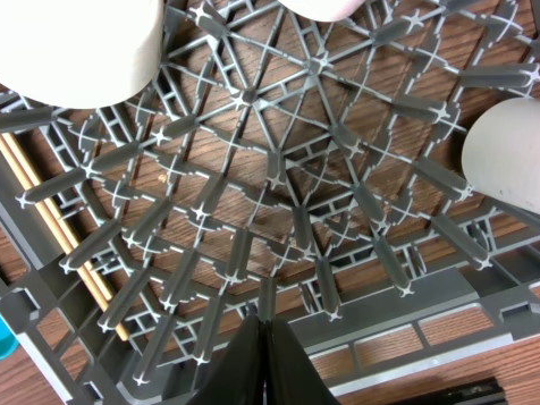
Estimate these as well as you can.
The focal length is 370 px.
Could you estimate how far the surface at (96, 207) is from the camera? The depth is 12.9 inches.
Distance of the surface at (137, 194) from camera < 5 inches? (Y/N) N
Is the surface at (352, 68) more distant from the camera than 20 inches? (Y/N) N
